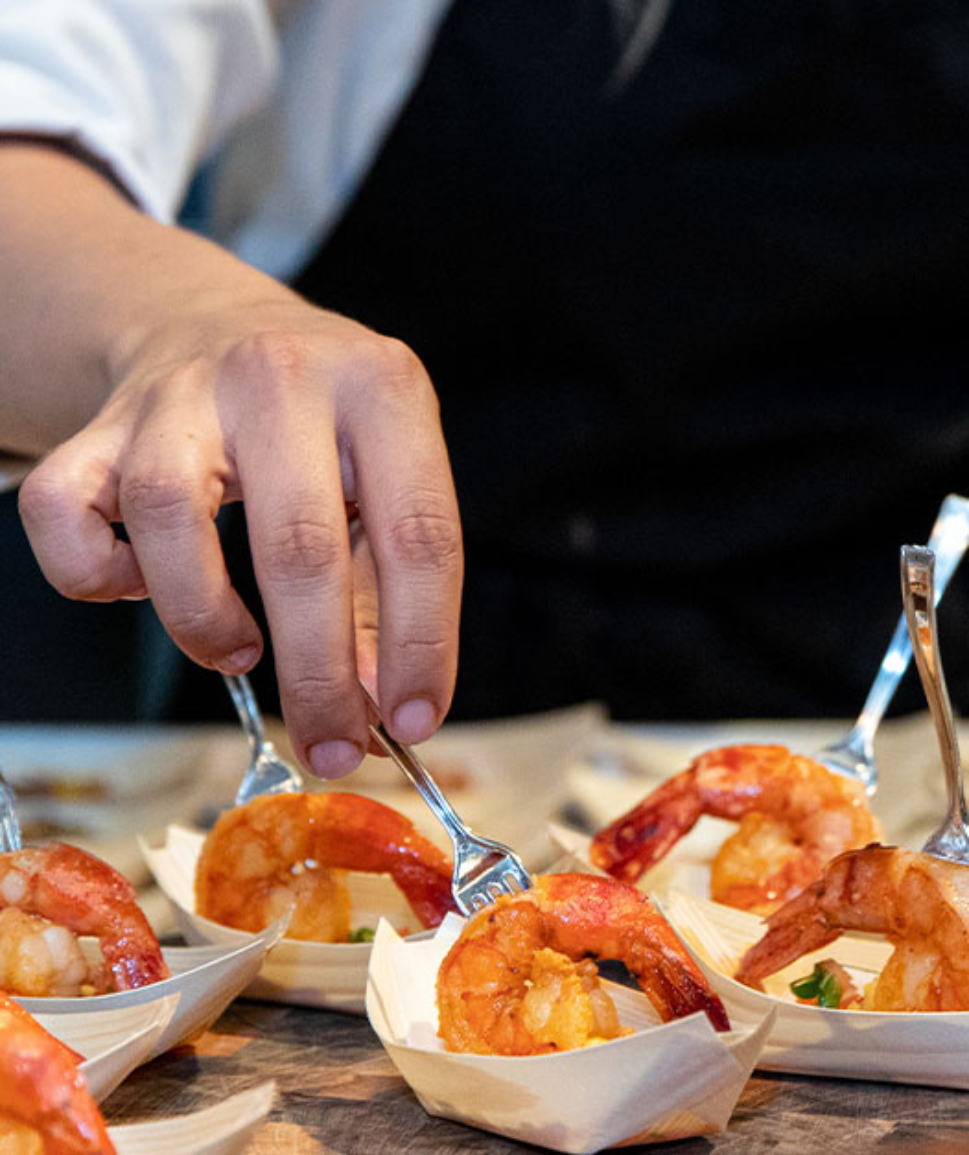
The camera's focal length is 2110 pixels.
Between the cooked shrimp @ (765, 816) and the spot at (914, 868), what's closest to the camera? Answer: the spot at (914, 868)
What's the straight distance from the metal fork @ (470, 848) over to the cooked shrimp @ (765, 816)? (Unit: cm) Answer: 10.5 centimeters
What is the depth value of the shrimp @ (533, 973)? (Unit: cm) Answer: 46.5 centimeters
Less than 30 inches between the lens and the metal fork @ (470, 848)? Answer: yes
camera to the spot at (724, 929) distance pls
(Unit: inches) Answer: 20.9 inches
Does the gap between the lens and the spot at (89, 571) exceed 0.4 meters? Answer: yes
